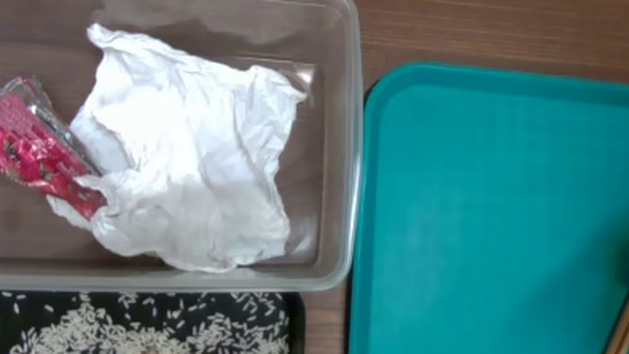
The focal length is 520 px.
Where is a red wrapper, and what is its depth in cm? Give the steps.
Pixel: (18, 134)
Edges: (6, 174), (69, 132)
Size in pixels = sqrt((69 - 6)**2 + (174 - 132)**2) = 76 px
True size ~ 4.9 cm
Distance = focal length * true size / size in pixels = 520 * 4.9 / 76 = 33.5 cm
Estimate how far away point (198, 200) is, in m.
0.371
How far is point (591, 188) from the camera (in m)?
0.436
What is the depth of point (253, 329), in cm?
38.2
